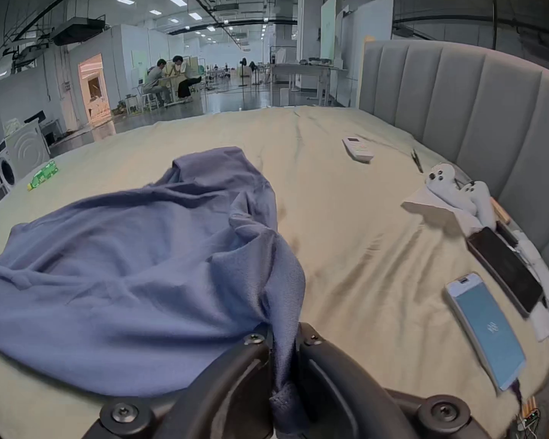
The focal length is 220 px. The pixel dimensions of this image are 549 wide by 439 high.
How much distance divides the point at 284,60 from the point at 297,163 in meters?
7.09

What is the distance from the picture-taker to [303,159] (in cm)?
43.8

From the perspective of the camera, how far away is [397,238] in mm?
258

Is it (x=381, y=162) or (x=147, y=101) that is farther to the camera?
(x=147, y=101)

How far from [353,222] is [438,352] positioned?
0.20 metres

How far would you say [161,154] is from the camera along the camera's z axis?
50.7 cm

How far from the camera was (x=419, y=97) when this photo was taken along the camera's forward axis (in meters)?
0.52

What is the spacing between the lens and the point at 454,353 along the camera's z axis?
0.444 feet

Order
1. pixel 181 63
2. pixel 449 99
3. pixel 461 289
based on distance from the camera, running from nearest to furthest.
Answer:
pixel 461 289
pixel 449 99
pixel 181 63

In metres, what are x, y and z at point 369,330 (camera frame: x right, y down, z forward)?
(0.088, 0.101, 0.170)

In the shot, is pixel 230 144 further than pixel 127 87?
No

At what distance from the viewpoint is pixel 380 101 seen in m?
0.73

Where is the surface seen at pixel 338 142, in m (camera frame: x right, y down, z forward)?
(0.160, -0.198, 0.519)

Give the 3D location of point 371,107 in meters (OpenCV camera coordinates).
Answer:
(0.414, -0.493, 0.805)

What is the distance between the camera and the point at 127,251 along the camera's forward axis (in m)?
0.21

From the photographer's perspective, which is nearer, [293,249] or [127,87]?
[293,249]

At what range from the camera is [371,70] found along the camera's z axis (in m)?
0.73

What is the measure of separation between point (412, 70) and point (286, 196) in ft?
2.15

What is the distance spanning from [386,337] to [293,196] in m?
0.23

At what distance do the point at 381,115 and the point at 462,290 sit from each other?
0.79 m

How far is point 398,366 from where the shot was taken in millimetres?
139

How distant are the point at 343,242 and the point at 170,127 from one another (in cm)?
78.8

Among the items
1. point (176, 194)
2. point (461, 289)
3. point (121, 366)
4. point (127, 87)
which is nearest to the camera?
point (121, 366)
